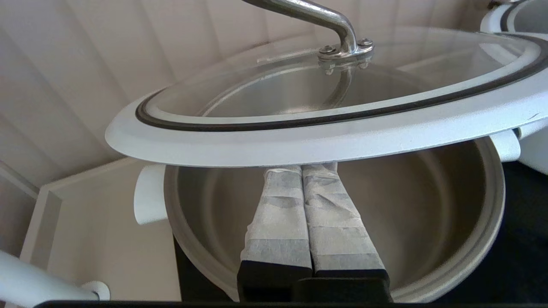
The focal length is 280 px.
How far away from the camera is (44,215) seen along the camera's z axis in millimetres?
385

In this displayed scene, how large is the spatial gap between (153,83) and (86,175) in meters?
0.172

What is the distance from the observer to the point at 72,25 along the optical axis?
1.182ft

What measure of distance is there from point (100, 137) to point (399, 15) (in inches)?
21.78

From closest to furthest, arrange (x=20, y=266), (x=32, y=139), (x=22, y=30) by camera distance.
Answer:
(x=20, y=266), (x=22, y=30), (x=32, y=139)

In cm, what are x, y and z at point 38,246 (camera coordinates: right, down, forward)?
(-29.7, 11.0, 35.4)

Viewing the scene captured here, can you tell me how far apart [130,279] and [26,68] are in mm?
315

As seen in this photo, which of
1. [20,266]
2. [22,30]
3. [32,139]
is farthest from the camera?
[32,139]

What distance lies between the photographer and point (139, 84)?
43.1 centimetres

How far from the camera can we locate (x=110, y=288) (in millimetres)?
302

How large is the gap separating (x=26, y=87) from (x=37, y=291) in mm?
282

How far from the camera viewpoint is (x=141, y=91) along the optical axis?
0.434 meters

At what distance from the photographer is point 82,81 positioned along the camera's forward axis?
0.404m

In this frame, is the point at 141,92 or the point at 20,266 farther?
the point at 141,92

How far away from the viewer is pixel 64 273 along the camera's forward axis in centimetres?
32.6

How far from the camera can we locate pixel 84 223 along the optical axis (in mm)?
366

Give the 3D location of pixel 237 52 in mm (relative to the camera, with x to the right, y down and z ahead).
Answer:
(-57, -167, 442)

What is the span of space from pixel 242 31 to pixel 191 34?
7.6 centimetres

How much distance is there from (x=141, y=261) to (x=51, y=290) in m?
0.082

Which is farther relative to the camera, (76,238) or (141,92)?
(141,92)

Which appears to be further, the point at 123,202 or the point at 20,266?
the point at 123,202

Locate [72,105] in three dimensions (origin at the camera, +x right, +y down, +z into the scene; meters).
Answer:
(-0.302, -0.081, 0.419)

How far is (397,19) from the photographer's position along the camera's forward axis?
49.9 cm
